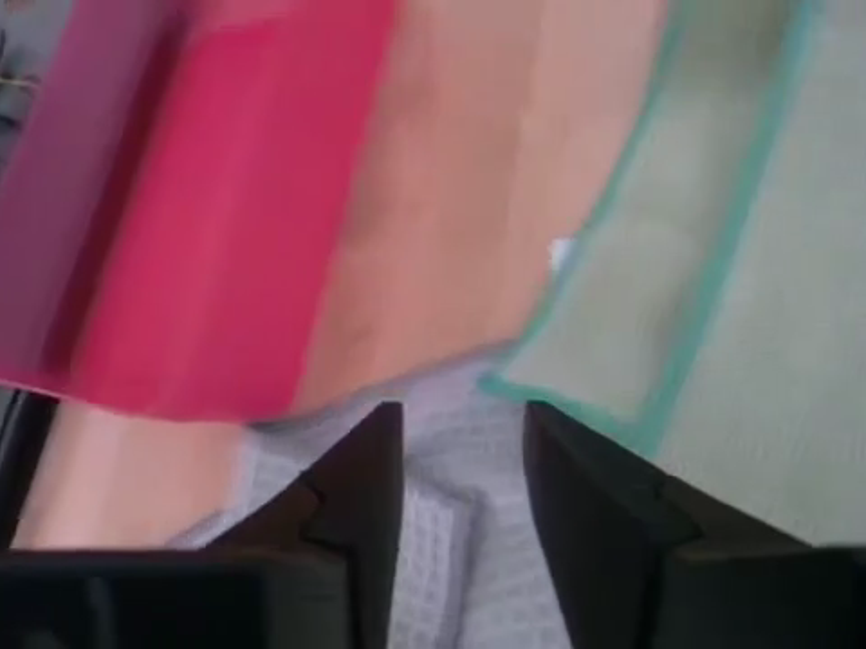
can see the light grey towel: Y
